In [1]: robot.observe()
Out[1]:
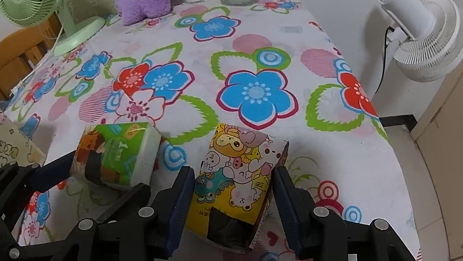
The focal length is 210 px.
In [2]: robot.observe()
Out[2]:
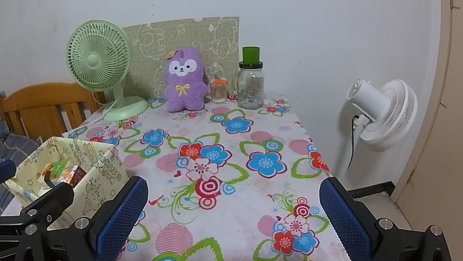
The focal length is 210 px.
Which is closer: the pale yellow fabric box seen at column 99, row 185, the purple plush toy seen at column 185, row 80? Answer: The pale yellow fabric box
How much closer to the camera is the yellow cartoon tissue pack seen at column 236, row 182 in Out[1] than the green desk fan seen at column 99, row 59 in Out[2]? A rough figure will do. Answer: 0.36 metres
